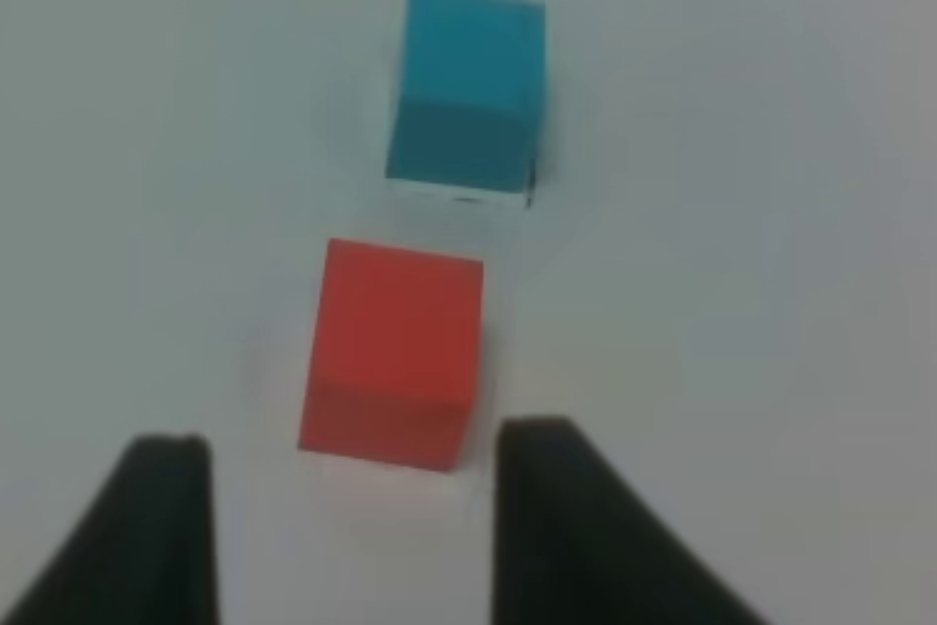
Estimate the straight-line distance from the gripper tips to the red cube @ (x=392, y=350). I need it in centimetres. 23cm
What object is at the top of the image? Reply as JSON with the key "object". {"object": "blue cube"}
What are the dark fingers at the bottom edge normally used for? Gripping and picking up objects
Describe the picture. A red cube and a blue cube sit on a plain, pale grey surface, with two dark, blurry gripper fingers at the bottom edge.
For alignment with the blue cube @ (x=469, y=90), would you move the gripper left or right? right
